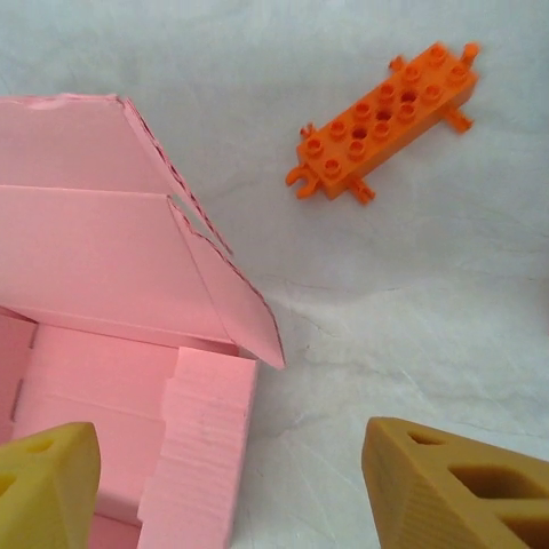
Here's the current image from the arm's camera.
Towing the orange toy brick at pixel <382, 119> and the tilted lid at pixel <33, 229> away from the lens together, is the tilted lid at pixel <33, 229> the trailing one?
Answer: yes
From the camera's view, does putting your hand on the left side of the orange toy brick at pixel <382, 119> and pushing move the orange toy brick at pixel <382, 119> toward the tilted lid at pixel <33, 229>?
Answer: no
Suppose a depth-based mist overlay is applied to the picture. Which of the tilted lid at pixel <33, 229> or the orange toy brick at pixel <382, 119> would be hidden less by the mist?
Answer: the tilted lid
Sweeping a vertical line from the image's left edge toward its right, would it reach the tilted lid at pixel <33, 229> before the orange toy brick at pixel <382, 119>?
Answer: yes
